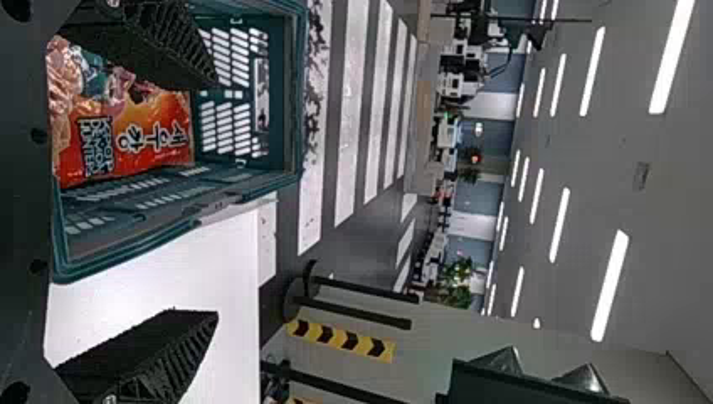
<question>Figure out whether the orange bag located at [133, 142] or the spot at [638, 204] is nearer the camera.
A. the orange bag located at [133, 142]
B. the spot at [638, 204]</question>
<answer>A</answer>
